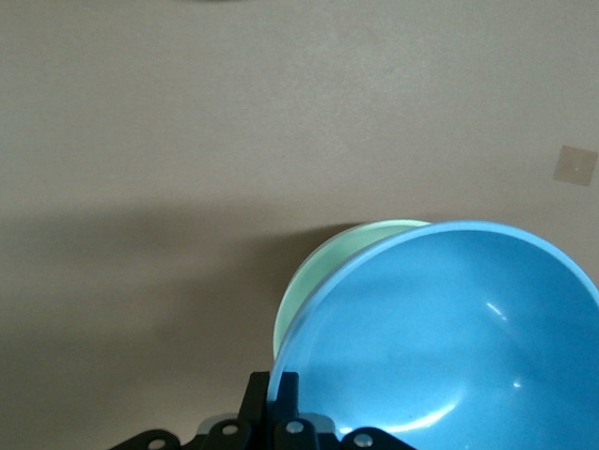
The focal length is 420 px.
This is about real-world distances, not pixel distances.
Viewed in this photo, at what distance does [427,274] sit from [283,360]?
64 millimetres

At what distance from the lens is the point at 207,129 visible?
24.9 cm

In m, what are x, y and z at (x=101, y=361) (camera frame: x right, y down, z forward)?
(-0.130, 0.090, 0.267)

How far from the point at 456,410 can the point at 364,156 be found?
0.156m

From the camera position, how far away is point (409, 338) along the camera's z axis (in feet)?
0.543

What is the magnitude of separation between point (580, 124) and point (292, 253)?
21.4 cm

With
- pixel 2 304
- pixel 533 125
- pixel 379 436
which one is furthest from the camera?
pixel 533 125

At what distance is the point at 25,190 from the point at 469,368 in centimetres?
25.5

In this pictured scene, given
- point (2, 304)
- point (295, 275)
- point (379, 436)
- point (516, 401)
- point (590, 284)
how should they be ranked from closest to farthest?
point (379, 436)
point (590, 284)
point (516, 401)
point (295, 275)
point (2, 304)

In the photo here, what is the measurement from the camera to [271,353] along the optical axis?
0.923 ft

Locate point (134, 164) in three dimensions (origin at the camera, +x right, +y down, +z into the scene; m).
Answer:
(-0.099, -0.036, 0.247)

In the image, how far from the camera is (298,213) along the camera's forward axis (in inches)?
10.46

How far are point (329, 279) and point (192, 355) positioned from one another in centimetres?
18.0

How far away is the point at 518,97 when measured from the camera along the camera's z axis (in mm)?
271

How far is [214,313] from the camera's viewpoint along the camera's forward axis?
271mm

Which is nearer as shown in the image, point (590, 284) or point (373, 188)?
point (590, 284)

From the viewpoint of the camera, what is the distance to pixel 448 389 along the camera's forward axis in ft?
0.557

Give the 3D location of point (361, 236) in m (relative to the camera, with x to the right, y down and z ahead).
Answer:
(0.032, 0.006, 0.216)

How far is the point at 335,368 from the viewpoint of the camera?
0.538ft

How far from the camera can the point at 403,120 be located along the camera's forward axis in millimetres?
264

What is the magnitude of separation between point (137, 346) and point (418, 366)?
0.611ft

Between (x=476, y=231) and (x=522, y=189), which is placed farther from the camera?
(x=522, y=189)

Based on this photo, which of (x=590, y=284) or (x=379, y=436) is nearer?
(x=379, y=436)
